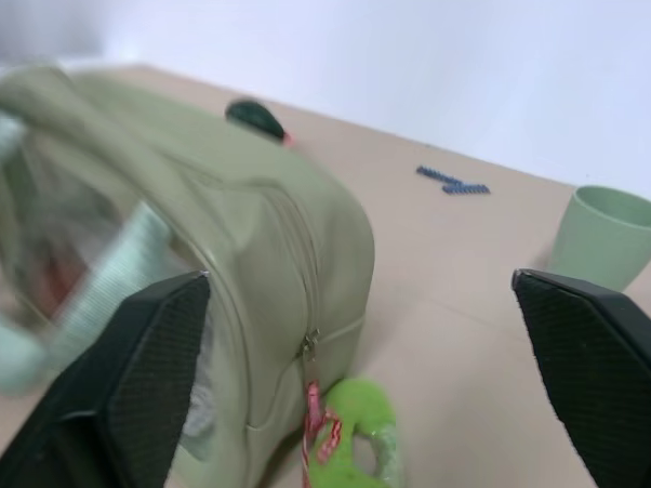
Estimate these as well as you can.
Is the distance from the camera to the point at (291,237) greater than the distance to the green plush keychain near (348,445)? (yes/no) No.
